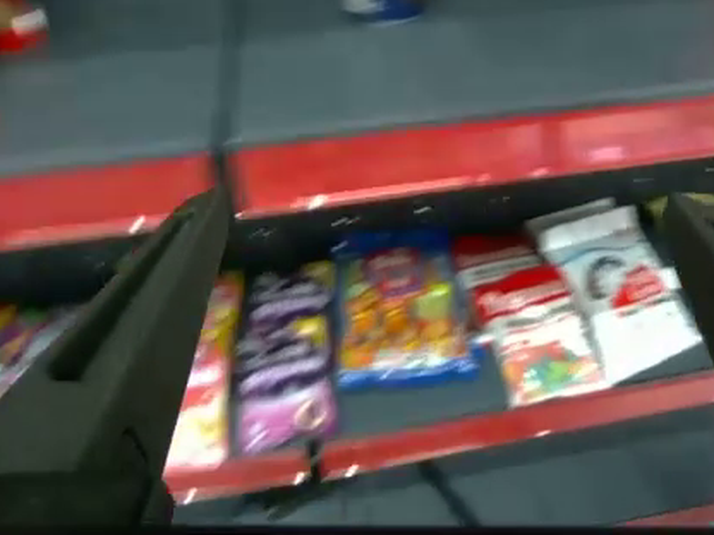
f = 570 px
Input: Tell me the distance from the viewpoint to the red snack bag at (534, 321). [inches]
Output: 27.3
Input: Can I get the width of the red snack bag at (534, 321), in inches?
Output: 4.5
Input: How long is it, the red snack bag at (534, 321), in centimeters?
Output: 16.2
